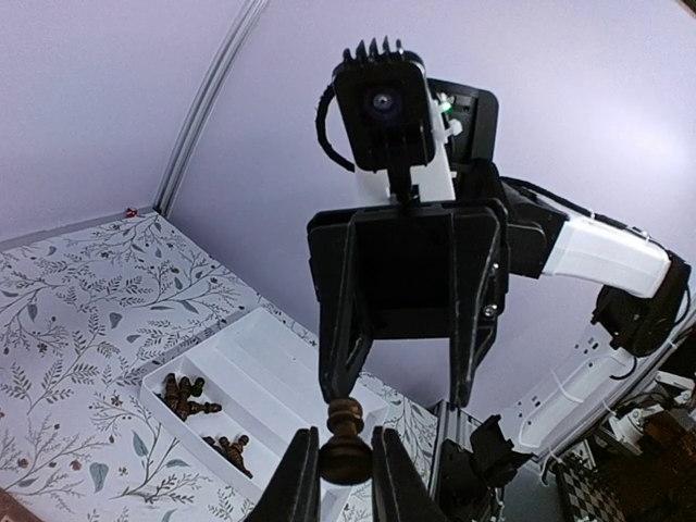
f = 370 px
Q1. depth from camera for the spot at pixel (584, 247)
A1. It's 26.4 cm away.

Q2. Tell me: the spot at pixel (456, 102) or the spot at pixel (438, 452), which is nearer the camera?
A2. I'd say the spot at pixel (456, 102).

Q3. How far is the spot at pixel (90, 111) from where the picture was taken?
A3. Close to 45.0 cm.

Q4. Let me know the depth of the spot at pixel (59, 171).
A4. Maybe 45.6 cm.

